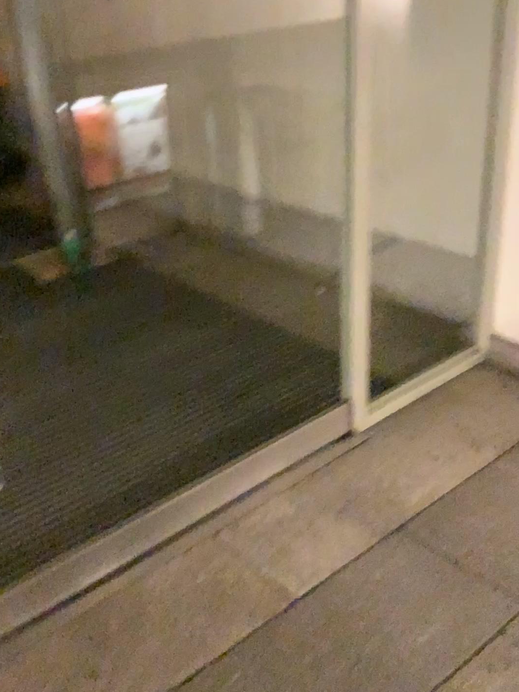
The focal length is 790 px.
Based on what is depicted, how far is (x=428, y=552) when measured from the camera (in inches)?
77.0

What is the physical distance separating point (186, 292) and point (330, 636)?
1.96 meters

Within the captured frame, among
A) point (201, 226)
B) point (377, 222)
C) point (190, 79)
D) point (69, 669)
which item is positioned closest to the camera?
point (69, 669)

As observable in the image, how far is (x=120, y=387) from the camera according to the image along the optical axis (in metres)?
2.72

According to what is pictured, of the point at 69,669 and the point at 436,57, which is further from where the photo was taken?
the point at 436,57

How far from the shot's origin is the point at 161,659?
1.71 m

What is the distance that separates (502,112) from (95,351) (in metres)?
1.66

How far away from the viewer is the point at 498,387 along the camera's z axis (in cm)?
262

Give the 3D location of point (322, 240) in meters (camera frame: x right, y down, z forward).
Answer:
(0.28, -0.46, 3.44)

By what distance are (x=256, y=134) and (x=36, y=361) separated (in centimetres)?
143

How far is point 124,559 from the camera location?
1943mm

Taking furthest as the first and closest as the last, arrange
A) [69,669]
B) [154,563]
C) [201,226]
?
[201,226] > [154,563] > [69,669]

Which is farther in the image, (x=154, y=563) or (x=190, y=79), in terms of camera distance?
(x=190, y=79)

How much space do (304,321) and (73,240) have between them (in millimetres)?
1273

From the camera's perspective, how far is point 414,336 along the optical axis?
2.94 m

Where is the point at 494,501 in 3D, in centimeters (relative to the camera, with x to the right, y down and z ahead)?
(62, 41, 210)

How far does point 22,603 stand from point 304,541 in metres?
0.69

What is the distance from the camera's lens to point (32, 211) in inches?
179

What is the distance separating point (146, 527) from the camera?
1.94 meters

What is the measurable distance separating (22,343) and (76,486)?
975 millimetres

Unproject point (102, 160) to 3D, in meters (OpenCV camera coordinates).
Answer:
(-0.85, -1.01, 4.22)

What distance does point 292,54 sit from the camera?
3.20 metres

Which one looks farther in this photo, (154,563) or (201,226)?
(201,226)
